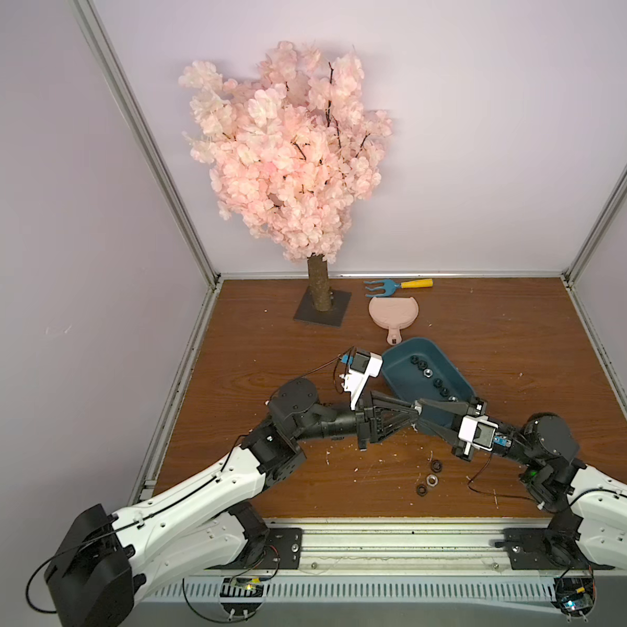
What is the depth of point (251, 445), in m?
0.569
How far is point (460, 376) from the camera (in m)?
0.925
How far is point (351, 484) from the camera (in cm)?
83.2
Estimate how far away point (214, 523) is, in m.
0.618
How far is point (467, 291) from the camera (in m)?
1.193
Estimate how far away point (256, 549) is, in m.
0.660
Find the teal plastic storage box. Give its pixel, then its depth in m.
(414, 365), 1.015 m
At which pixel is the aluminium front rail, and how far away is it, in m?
(334, 548), 0.767 m
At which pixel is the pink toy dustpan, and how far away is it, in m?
(393, 314), 1.133 m
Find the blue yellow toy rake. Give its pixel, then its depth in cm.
(387, 288), 118.4 cm
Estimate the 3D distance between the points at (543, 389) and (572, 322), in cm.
27.4
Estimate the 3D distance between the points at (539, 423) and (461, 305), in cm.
62.3
